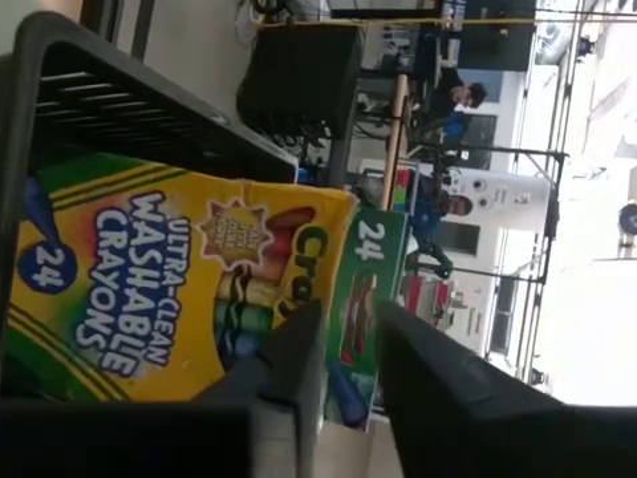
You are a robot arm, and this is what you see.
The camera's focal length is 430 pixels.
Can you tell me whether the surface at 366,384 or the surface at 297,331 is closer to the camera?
the surface at 297,331

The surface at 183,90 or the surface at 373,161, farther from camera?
the surface at 373,161

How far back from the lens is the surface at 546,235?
approximately 3526 mm

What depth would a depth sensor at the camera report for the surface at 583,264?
approximately 3466 mm

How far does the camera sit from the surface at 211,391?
approximately 62 mm

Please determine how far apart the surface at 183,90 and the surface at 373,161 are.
approximately 3082 mm

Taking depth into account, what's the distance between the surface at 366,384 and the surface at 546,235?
approximately 3855 mm

